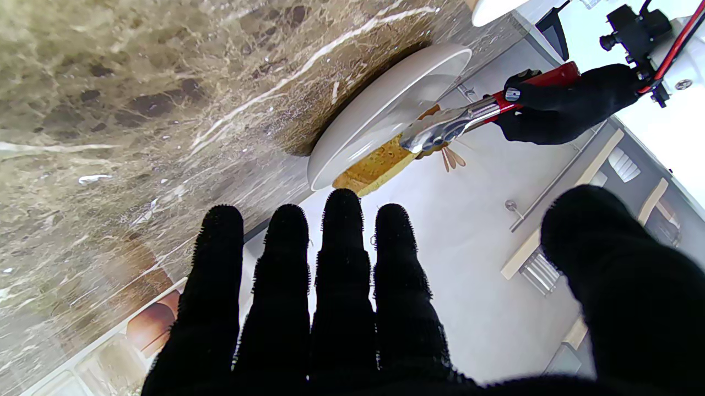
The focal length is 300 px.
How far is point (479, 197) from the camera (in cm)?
78.8
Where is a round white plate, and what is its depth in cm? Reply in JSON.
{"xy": [361, 120], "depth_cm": 27.7}
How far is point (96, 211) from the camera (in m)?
0.179
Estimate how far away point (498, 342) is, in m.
0.660
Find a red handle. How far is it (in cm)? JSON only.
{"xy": [564, 75], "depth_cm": 33.8}
